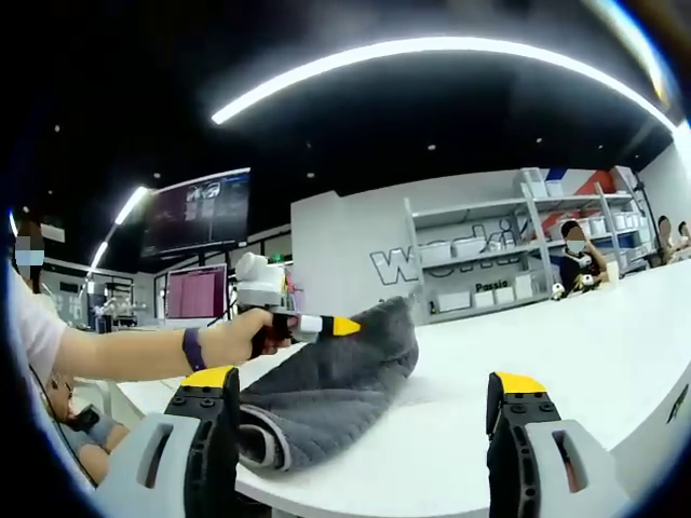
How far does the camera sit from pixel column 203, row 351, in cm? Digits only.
21.7
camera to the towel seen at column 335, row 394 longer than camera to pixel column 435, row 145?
no
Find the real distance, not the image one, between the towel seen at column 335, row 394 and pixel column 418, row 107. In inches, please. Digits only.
104.0
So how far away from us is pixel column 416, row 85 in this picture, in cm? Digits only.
166.3
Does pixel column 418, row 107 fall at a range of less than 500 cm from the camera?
yes
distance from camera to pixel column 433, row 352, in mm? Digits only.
572
